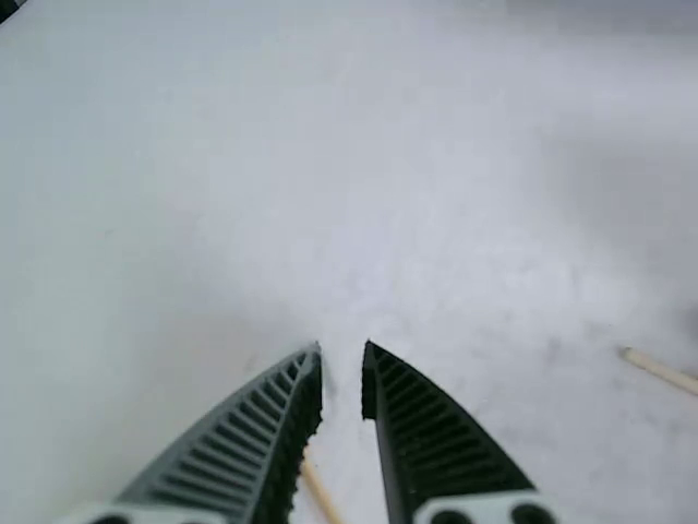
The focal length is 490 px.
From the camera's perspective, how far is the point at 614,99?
294 millimetres

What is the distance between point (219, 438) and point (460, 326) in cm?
15.5

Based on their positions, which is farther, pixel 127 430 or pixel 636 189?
pixel 636 189

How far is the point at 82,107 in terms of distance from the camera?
12.98 inches

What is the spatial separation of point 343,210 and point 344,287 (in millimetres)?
48

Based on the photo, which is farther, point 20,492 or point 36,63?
point 36,63

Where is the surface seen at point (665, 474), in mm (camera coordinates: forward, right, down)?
(188, 121, 81)

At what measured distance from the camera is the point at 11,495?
20.5 centimetres

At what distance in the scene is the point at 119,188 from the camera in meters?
0.29

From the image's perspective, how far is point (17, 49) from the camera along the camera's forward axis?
1.220 feet

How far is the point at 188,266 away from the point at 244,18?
216 mm

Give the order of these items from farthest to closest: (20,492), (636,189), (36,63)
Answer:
(36,63) > (636,189) > (20,492)

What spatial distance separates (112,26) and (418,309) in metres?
0.33

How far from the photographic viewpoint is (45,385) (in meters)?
0.23

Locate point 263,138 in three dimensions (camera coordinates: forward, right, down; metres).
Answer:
(0.301, -0.052, -0.076)

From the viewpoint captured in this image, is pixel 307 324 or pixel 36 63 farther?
pixel 36 63

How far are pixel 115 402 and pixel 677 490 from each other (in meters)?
0.23

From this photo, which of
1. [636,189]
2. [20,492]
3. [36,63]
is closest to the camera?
[20,492]

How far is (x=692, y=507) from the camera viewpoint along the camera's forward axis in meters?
0.18

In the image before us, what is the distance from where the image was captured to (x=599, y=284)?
0.759ft

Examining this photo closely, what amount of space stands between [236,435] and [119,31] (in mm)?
379

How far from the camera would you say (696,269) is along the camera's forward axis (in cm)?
23.2

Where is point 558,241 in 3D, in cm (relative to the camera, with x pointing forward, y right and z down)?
(24.6, 10.4, -1.1)
